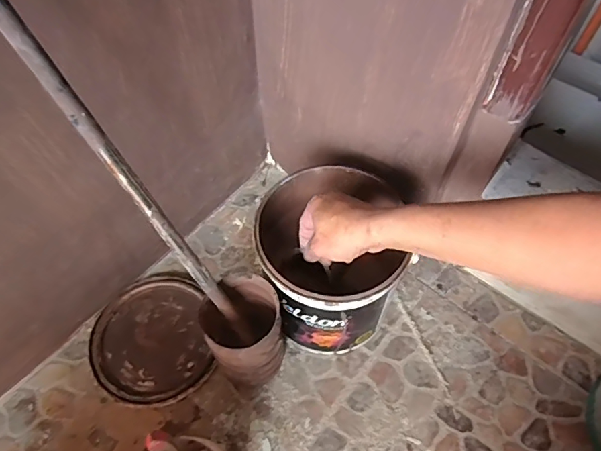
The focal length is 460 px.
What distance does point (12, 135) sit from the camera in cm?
42.5

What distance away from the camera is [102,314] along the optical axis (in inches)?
25.71

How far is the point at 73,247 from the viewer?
1.859ft

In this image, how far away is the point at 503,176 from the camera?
59.8cm

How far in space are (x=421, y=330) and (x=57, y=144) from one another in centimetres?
50.7

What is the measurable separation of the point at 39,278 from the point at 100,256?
0.085 metres

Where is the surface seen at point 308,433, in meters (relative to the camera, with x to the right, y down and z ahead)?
(0.010, 0.258, 0.570)

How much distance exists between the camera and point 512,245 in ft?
1.132

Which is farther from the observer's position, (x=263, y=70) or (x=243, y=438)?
(x=263, y=70)

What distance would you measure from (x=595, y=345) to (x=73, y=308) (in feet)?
2.333

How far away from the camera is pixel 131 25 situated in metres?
0.456

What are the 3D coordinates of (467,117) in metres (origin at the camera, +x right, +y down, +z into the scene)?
(0.175, -0.112, 0.479)

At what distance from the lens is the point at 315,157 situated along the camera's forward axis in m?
0.697

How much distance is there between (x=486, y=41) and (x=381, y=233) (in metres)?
0.195

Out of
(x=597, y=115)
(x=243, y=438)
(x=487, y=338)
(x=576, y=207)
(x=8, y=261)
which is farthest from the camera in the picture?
(x=597, y=115)

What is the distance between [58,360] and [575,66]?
1217 millimetres

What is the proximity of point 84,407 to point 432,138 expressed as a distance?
0.546 m

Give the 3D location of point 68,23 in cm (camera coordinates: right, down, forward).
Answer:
(-20.2, -17.6, 40.1)

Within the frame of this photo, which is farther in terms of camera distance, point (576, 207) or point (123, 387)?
point (123, 387)

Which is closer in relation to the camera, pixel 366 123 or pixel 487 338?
pixel 366 123

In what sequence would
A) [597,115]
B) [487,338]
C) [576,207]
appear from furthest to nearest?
[597,115] → [487,338] → [576,207]

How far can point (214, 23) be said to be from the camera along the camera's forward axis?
0.536 m

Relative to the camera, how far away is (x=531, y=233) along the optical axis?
0.332 metres
